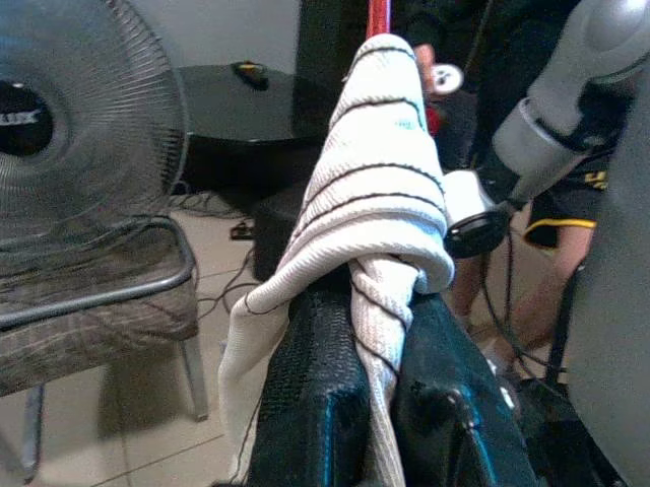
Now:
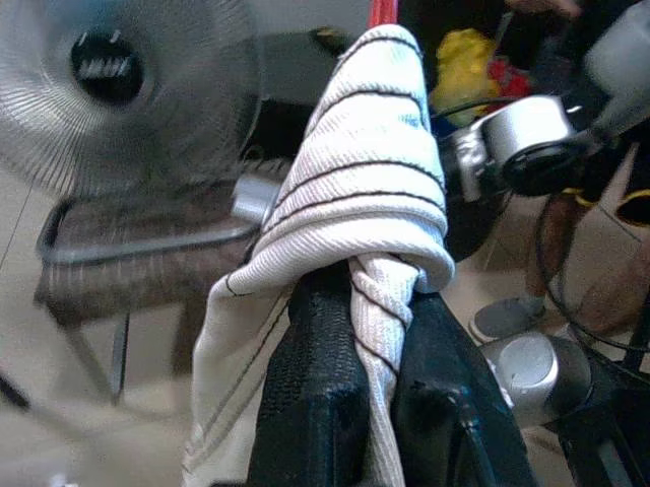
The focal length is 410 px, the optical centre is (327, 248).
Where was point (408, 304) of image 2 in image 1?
on the gripper
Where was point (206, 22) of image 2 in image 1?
[123, 67]
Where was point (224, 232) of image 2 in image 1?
[153, 282]
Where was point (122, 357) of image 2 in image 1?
[37, 427]
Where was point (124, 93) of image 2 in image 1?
[33, 143]
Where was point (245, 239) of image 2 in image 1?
[175, 288]
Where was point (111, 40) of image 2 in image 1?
[15, 84]
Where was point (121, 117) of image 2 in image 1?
[31, 168]
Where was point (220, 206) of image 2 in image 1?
[147, 253]
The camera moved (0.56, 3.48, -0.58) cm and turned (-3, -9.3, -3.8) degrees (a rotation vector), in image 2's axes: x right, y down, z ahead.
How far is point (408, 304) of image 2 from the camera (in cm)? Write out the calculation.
Same point in image 1: it moves with the camera, so can't triangulate
Depth by eye: about 6.7 cm
